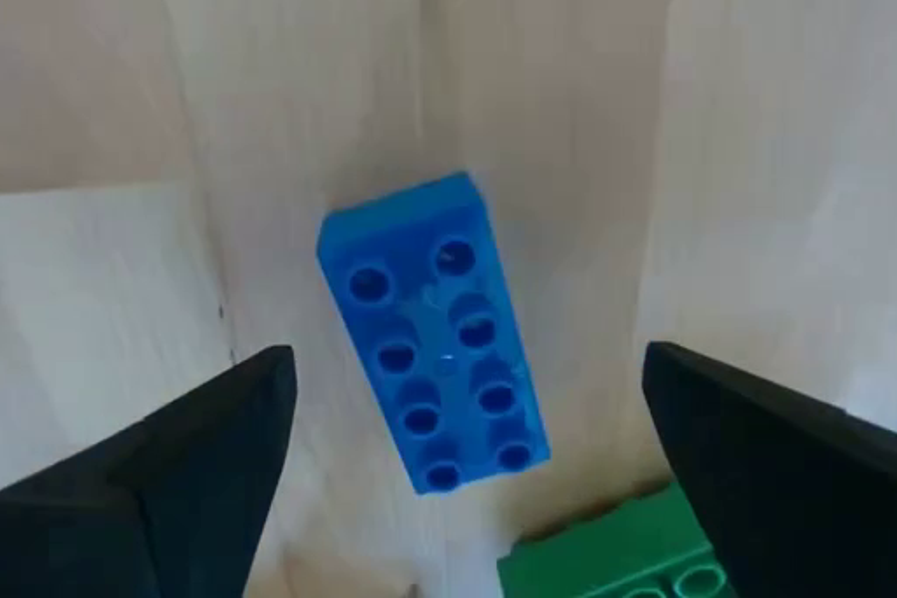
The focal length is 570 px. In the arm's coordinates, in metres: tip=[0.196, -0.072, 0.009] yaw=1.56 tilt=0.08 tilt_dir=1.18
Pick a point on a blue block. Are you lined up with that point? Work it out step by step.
Blue block: pixel (439, 357)
Going straight down, the gripper lands at: (465, 372)
Gap right in the image ≈ -0.005 m
Gap up in the image ≈ 0.004 m
Image right, in the arm's axes = (cos(yaw), sin(yaw)) = (cos(1.56), sin(1.56)) = (0.011, 1.000)
Image up, in the arm's axes = (-sin(yaw), cos(yaw)) = (-1.000, 0.011)
Move = gap right × image right + gap up × image up = -0.005 × (0.011, 1.000) + 0.004 × (-1.000, 0.011) = (-0.004, -0.005) m
Target = tip + move = (0.196, -0.072) + (-0.004, -0.005) = (0.192, -0.077) m
Distance to move = √((-0.004)² + (-0.005)²) = 0.006 m
Lined up (within 0.02 m)? 0.006 < 0.02, so yes
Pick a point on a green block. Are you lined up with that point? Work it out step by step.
Green block: pixel (607, 548)
Going straight down, the gripper lands at: (465, 372)
Gap right in the image ≈ 0.044 m
Gap up in the image ≈ -0.067 m
Image right, in the arm's axes = (cos(yaw), sin(yaw)) = (cos(1.56), sin(1.56)) = (0.011, 1.000)
Image up, in the arm's axes = (-sin(yaw), cos(yaw)) = (-1.000, 0.011)
Move = gap right × image right + gap up × image up = 0.044 × (0.011, 1.000) + (-0.067) × (-1.000, 0.011) = (0.067, 0.043) m
Target = tip + move = (0.196, -0.072) + (0.067, 0.043) = (0.263, -0.029) m
Distance to move = √(0.067² + 0.043²) = 0.080 m
Lined up (within 0.02 m)? 0.080 ≥ 0.02, so no
